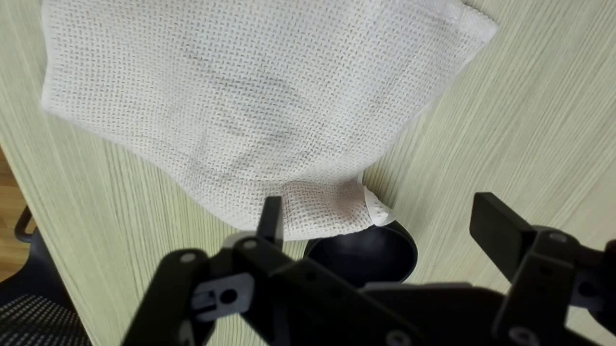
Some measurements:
Of the two, point (421, 171) and point (93, 326), the one nearest the camera is point (421, 171).
The z-distance from the camera to point (268, 18) is 254 mm.
Point (156, 69) sits 293 mm from the camera.
The camera sees point (397, 81) at a depth of 283 mm.
The camera is separated from point (23, 222) by 891 mm.
A string stretched from point (540, 111) to point (421, 171) would measure 125 mm.
The estimated depth of point (540, 111) from the camera is 341 mm.
